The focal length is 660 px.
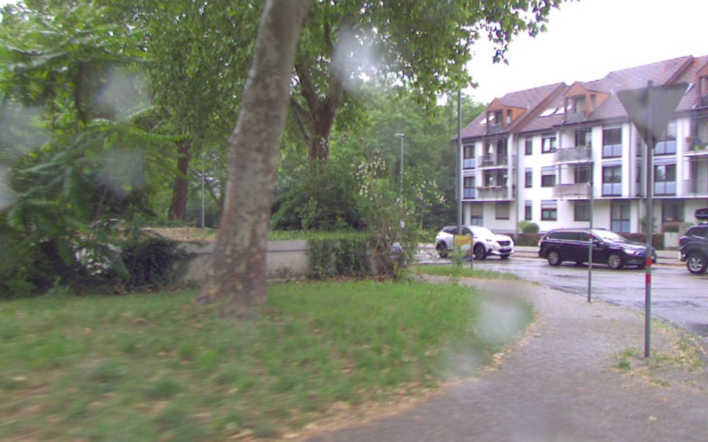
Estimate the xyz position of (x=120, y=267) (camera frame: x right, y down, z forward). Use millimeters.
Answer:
(-4354, 825, 12351)

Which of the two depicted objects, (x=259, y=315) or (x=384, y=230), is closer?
(x=259, y=315)

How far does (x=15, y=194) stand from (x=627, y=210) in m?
46.0

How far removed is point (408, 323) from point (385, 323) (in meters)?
0.55

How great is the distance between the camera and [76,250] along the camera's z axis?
36.3ft

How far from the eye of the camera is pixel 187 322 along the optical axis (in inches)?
285

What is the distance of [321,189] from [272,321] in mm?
10278

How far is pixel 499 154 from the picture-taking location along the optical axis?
59.7m

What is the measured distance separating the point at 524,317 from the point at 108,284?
741cm

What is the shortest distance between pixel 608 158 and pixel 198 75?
36677mm

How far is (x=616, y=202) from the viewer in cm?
4952

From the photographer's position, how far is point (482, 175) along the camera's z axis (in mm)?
59910

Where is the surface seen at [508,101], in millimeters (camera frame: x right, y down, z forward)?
(13485, -9952, 57957)

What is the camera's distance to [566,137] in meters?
53.1

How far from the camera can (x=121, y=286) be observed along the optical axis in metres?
12.3

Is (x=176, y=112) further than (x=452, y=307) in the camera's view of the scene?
Yes

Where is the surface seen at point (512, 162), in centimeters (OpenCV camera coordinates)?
(1358, -486, 5702)

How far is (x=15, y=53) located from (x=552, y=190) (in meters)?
48.3

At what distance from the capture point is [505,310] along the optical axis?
36.0ft

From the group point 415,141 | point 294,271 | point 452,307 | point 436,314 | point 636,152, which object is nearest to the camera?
point 436,314

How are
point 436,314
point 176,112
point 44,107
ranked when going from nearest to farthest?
point 436,314
point 44,107
point 176,112

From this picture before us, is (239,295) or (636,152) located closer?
(239,295)

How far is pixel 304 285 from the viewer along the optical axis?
1304 centimetres
